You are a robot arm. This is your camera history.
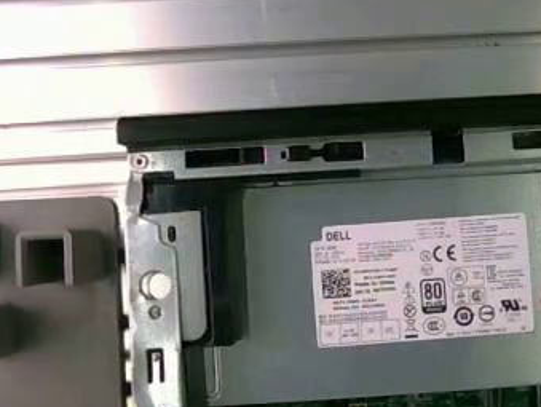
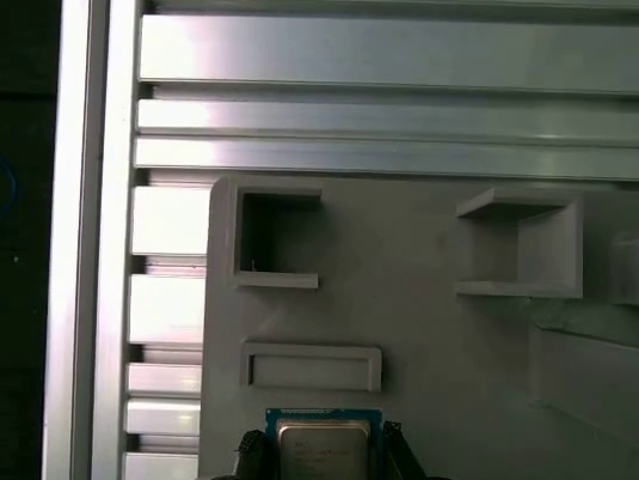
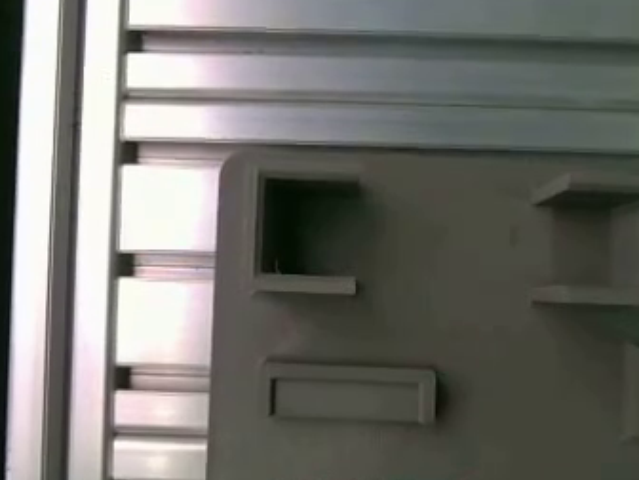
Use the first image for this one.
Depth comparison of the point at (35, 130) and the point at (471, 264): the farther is the point at (35, 130).
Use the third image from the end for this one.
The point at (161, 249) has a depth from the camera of 0.215 metres.
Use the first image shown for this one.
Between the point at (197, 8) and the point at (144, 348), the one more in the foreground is the point at (144, 348).
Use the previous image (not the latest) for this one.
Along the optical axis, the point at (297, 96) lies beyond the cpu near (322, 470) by 0.077 metres.
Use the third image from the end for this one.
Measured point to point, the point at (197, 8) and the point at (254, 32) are 0.038 metres apart.
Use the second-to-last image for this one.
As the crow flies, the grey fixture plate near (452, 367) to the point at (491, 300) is 0.034 metres.
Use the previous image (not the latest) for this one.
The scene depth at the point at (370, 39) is 0.222 metres.
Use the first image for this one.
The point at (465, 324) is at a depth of 0.218 metres.
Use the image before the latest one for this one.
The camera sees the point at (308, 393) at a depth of 0.200 metres.
